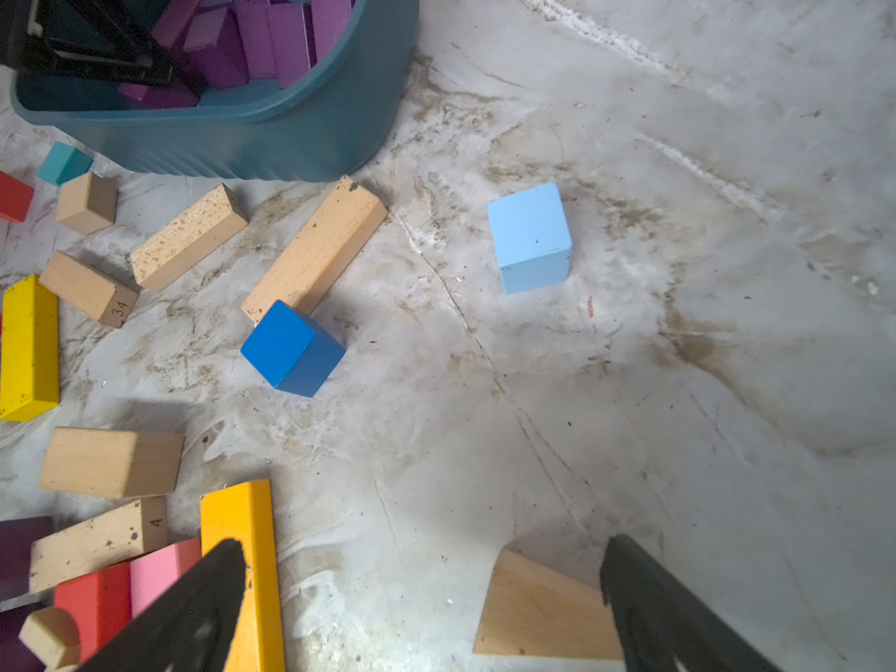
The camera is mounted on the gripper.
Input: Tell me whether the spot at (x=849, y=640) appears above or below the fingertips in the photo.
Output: In the photo, the spot at (x=849, y=640) is below the fingertips.
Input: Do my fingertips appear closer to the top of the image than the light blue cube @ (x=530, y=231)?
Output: No.
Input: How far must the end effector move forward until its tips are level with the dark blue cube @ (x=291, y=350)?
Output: Along the gripper's pointing direction, the dark blue cube @ (x=291, y=350) lies ahead of the fingertips by 9 cm.
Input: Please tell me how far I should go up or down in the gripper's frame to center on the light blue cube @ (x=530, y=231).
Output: To line the gripper up with the light blue cube @ (x=530, y=231) in its own frame, it must move 6 cm up.
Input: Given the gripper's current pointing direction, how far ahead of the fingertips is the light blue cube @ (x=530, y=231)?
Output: Looking down the gripper's axis, the fingertips are behind the light blue cube @ (x=530, y=231) by 9 cm.
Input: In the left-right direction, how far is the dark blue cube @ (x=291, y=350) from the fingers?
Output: Taken left-right from the claw, the dark blue cube @ (x=291, y=350) is located 6 cm left.
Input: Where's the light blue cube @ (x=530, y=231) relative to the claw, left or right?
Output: Horizontally, the light blue cube @ (x=530, y=231) is offset from the gripper to the right.
